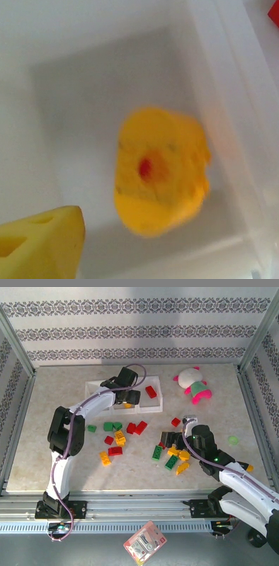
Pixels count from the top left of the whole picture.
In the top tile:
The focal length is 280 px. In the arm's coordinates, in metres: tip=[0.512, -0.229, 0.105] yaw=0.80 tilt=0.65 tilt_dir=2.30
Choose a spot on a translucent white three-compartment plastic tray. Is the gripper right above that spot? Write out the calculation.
Translucent white three-compartment plastic tray: pixel (243, 125)
Going straight down, the gripper lands at: (178, 206)
Offset right in the picture ≈ 0.022 m
Offset up in the picture ≈ 0.034 m
Picture right, in the arm's axes = (cos(yaw), sin(yaw)) = (cos(0.80), sin(0.80)) = (0.697, 0.717)
Picture up, in the arm's axes = (-sin(yaw), cos(yaw)) = (-0.717, 0.697)
Move = offset right × picture right + offset up × picture up = 0.022 × (0.697, 0.717) + 0.034 × (-0.717, 0.697) = (-0.009, 0.039) m
New position = tip + move = (0.512, -0.229) + (-0.009, 0.039) = (0.503, -0.190) m
Distance to move = √((-0.009)² + 0.039²) = 0.040 m
Lined up (within 0.02 m)? 0.040 ≥ 0.02, so no
